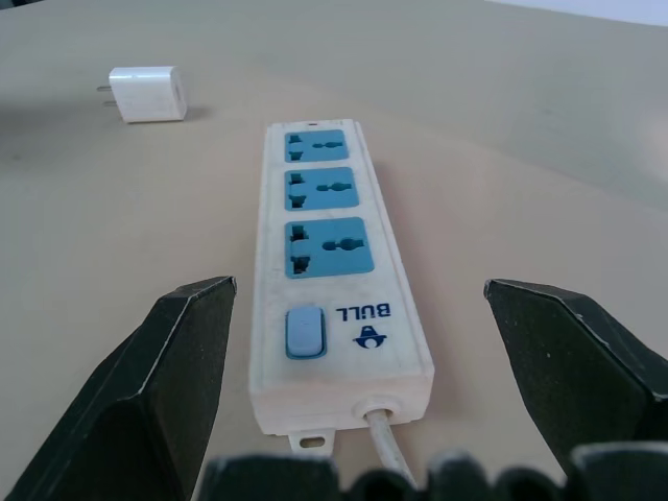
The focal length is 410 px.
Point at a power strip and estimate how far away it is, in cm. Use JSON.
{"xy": [339, 352], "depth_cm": 12.3}
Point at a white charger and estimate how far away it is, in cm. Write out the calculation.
Pixel: (147, 91)
Edge pixels: (114, 95), (183, 92)
Apparent size = √((183 − 114)² + (95 − 92)²) = 69 px
True size ≈ 4.8 cm
Depth = focal length × true size / apparent size = 410 × 4.8 / 69 = 28.5 cm
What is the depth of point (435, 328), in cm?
17.2
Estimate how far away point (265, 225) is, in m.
0.167
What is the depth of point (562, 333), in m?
0.073
